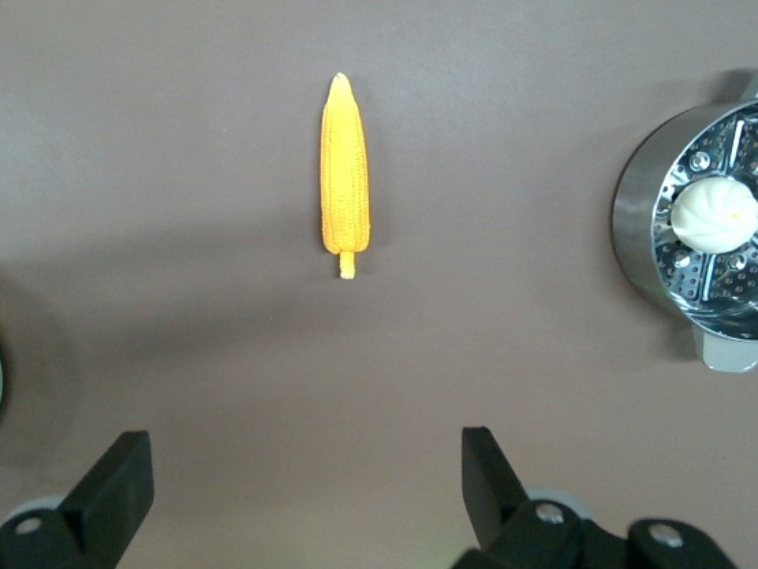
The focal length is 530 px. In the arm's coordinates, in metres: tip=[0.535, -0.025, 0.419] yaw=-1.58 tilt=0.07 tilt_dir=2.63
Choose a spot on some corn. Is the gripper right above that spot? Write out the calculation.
Corn: pixel (344, 193)
Where the gripper would land: (341, 236)
Gap right in the image ~ 0.003 m
Gap up in the image ~ 0.043 m
Image right, in the arm's axes = (cos(yaw), sin(yaw)) = (cos(-1.58), sin(-1.58)) = (-0.009, -1.000)
Image up, in the arm's axes = (-sin(yaw), cos(yaw)) = (1.000, -0.009)
Move = gap right * image right + gap up * image up = 0.003 * (-0.009, -1.000) + 0.043 * (1.000, -0.009) = (0.043, -0.003) m
Target = tip + move = (0.535, -0.025) + (0.043, -0.003) = (0.578, -0.028) m
Length of the move = sqrt(0.043**2 + (-0.003)**2) = 0.043 m
Lined up (within 0.02 m)? 0.043 >= 0.02, so no
